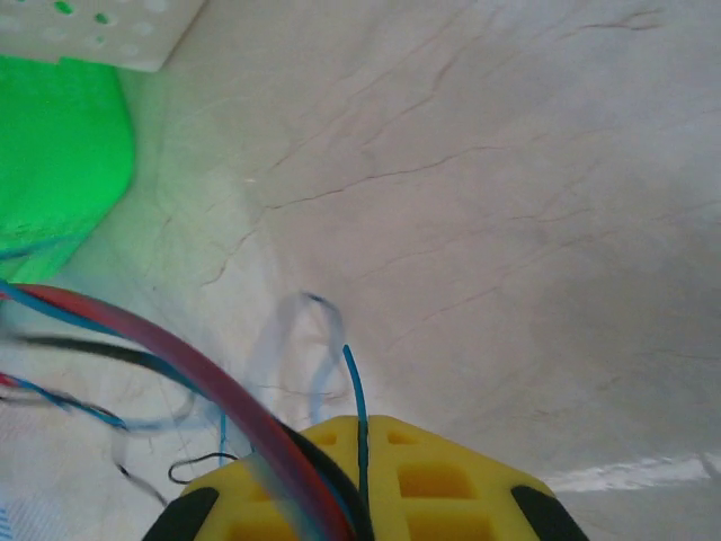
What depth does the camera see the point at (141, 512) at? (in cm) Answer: 32.1 cm
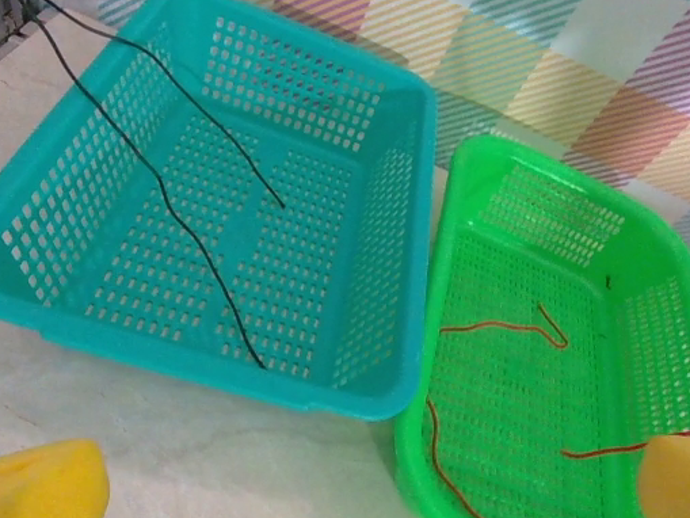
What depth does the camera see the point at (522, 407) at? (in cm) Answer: 45.0 cm
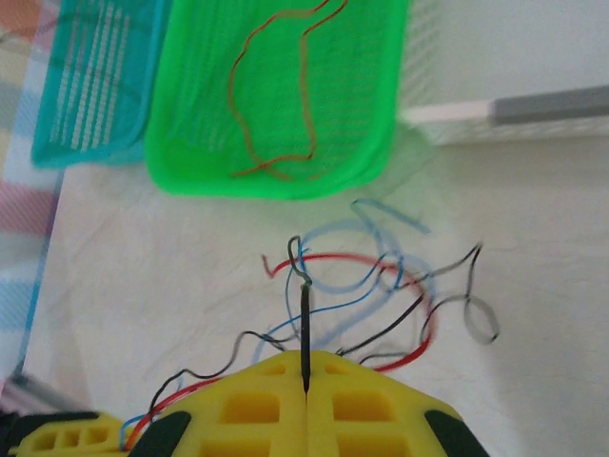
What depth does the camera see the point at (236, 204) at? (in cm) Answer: 43.4 cm
